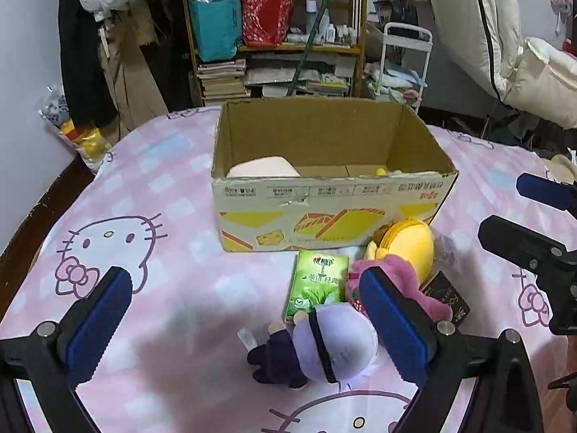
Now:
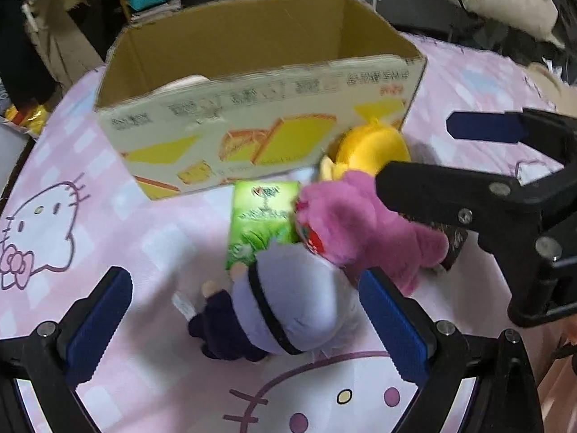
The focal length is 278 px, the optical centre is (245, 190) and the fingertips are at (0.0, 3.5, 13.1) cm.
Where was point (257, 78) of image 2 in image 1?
[339, 180]
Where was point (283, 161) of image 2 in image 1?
[338, 239]
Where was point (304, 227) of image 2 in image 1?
[355, 291]
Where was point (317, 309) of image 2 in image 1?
[357, 348]
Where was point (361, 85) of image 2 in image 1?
[407, 191]
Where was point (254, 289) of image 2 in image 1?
[313, 329]
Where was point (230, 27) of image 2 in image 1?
[310, 120]
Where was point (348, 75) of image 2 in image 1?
[400, 184]
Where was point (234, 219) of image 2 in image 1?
[296, 278]
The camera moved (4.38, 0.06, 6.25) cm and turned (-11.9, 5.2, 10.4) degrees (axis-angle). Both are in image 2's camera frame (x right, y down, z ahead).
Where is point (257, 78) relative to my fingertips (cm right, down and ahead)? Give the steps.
In image 1: (339, 180)
Lens distortion: too large to triangulate
Estimated depth ≈ 15.4 cm
Right of the camera ≈ 0.7 cm
Down from the camera ≈ -6.5 cm
Offset = (right, down, depth) - fingertips = (0.7, -6.5, 15.4) - (0.0, 3.5, 13.1) = (0.7, -10.0, 2.3) cm
Between the fingers? no
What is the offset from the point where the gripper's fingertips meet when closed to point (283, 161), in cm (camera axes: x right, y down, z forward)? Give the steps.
In image 1: (338, 239)
Lens distortion: too large to triangulate
Estimated depth ≈ 23.0 cm
Right of the camera = (x - centre x) × depth / focal length = (283 - 245) × 23.0 / 278 = 3.1 cm
Down from the camera = (y - centre y) × depth / focal length = (161 - 190) × 23.0 / 278 = -2.4 cm
Offset = (right, down, depth) - fingertips = (3.1, -2.4, 23.0) - (0.0, 3.5, 13.1) = (3.1, -5.9, 9.9) cm
Between the fingers? no
